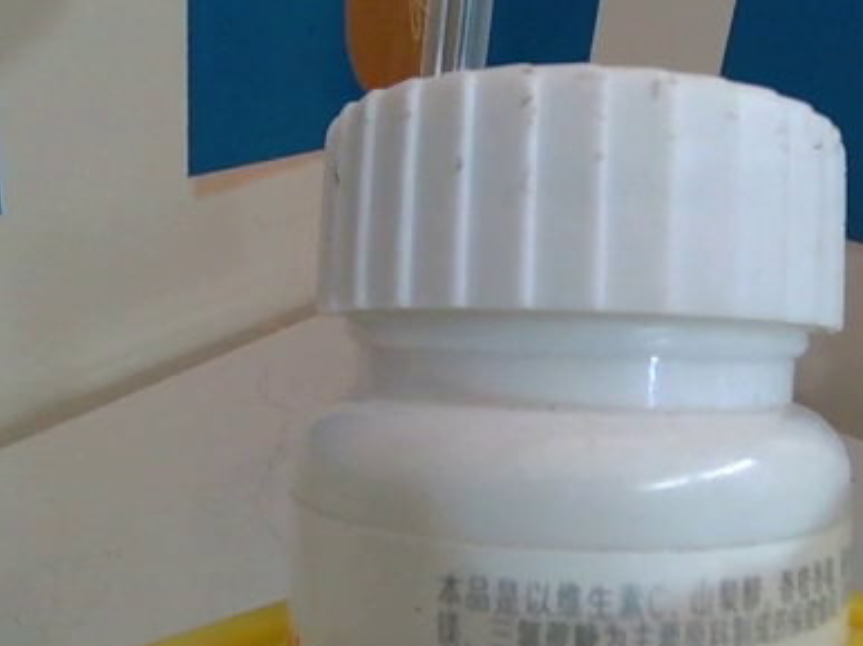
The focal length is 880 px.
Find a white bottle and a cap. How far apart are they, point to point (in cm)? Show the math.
White bottle: at (568, 611), depth ≈ 4.9 cm
Cap: at (568, 191), depth ≈ 5.2 cm
Offset across the image ≈ 2.4 cm
Depth offset = 5.2 - 4.9 = 0.3 cm
Total distance = sqrt(offset across the image^2 + depth offset^2) = sqrt(2.4^2 + 0.3^2) = 2.4 cm
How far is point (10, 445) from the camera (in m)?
0.514
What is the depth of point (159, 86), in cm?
53.1
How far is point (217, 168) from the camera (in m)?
0.592
